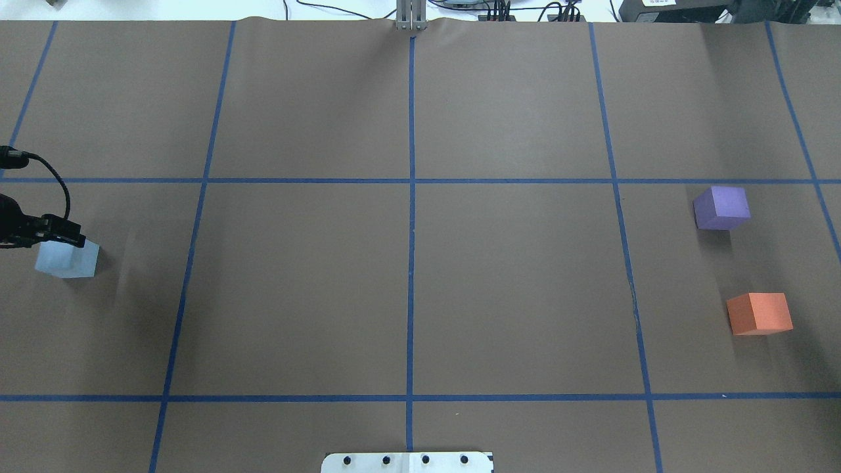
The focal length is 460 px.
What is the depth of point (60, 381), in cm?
75.8
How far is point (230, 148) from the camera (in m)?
0.929
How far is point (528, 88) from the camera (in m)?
0.983
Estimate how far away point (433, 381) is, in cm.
76.8
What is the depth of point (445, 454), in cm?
71.8
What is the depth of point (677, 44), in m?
1.028
